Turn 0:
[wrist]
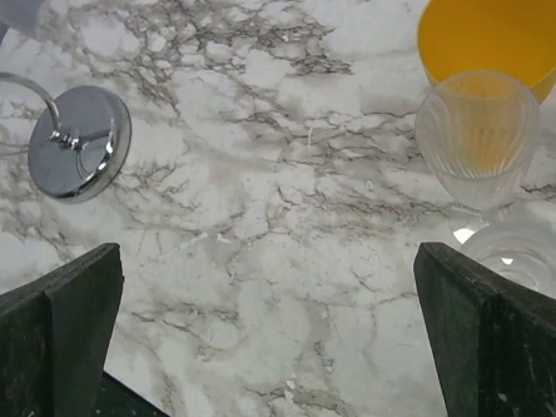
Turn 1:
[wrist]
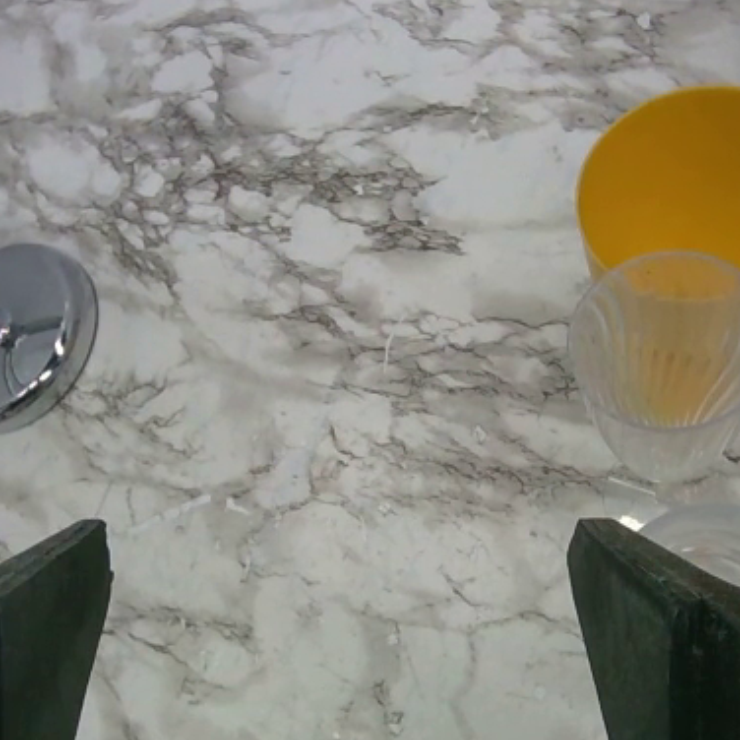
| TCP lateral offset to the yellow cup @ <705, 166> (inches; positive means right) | 5 |
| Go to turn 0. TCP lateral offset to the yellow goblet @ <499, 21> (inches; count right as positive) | 5 |
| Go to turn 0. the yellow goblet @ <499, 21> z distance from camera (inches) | 12 |
